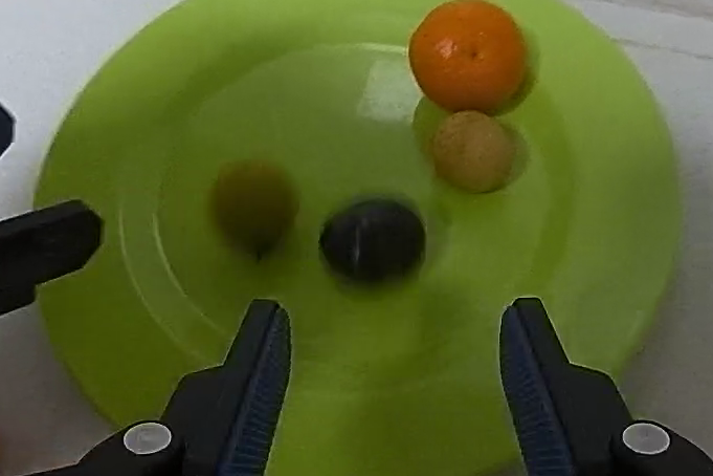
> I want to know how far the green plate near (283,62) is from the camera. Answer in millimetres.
Depth: 252 millimetres.
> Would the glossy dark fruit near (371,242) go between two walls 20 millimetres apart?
No
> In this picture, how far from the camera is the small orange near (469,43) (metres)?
0.208 metres, roughly.
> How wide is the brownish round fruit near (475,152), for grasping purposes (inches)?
Best guess: 1.1 inches.
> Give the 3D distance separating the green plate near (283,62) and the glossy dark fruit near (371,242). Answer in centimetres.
Roughly 10.2 centimetres in a straight line.
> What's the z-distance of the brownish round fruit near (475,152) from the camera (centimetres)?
Around 19.8 centimetres.
